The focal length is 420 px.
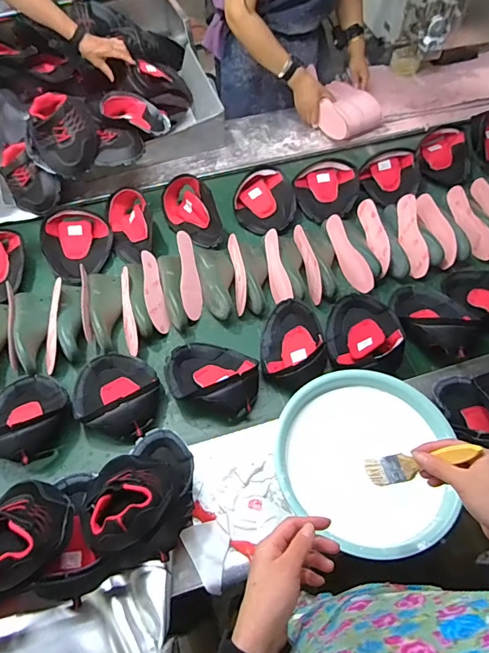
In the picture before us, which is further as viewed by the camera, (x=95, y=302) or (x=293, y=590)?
(x=95, y=302)

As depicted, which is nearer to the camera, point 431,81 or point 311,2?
point 311,2

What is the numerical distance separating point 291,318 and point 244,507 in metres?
0.418

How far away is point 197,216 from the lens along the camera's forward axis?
3.802ft

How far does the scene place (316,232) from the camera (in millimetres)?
1130

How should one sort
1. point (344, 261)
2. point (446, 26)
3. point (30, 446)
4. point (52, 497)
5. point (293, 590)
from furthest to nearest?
point (446, 26)
point (344, 261)
point (30, 446)
point (52, 497)
point (293, 590)

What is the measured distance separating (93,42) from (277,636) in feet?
4.783

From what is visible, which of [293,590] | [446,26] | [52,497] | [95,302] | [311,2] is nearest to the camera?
[293,590]

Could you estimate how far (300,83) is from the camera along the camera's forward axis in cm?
126.7

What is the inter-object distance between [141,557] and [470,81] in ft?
5.601

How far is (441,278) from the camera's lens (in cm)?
104.8

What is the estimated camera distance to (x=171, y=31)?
153.8cm

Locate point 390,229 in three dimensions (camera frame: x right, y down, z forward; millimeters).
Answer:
(388, -256, 1127)

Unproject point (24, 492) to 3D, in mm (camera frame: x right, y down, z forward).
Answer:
(-364, 274, 704)

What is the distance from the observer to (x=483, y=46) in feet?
4.871

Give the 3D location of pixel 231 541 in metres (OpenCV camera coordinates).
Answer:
(-0.022, 0.373, 0.738)

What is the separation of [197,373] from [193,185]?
1.757 feet

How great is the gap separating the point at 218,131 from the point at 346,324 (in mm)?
713

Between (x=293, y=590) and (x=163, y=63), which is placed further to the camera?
(x=163, y=63)

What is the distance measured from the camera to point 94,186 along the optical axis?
1.217m

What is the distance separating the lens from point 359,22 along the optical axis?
1378 mm

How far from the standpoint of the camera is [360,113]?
49.78 inches

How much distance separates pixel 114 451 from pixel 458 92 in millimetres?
1538
